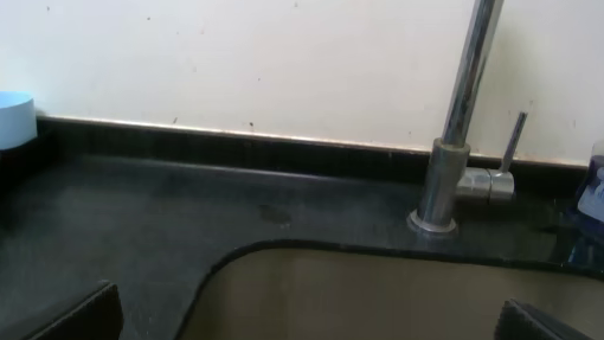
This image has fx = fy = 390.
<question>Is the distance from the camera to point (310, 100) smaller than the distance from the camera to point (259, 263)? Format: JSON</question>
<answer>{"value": false}</answer>
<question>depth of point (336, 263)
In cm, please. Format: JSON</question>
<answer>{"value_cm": 39}</answer>
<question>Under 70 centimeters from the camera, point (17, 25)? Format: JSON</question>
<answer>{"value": true}</answer>
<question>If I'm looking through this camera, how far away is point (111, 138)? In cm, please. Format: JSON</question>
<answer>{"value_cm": 50}</answer>
